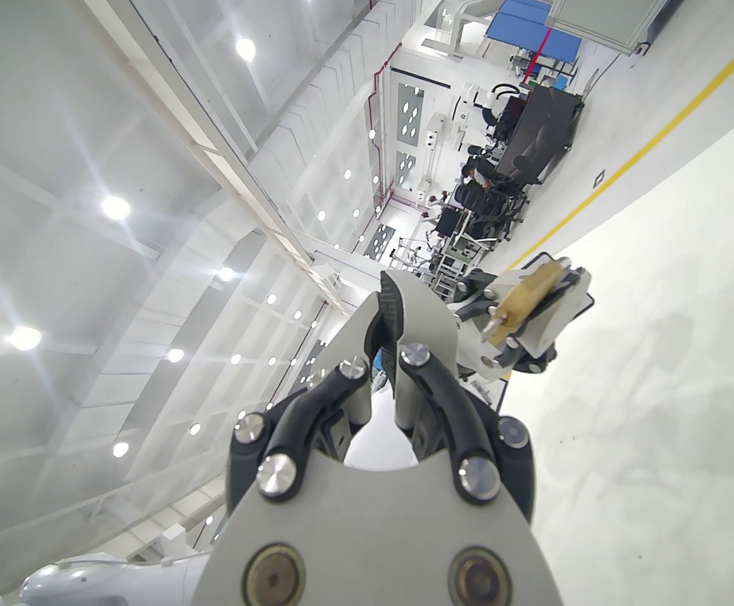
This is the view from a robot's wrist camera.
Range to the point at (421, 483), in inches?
Maybe 2.6 inches.
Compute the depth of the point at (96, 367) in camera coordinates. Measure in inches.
I'd estimate 121.3 inches.
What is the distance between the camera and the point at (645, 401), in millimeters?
Approximately 256 millimeters.
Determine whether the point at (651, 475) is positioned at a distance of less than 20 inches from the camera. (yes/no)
Yes
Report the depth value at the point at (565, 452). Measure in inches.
The point at (565, 452) sits about 13.1 inches away.
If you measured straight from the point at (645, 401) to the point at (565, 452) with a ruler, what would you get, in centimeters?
My estimate is 12.4 centimeters.
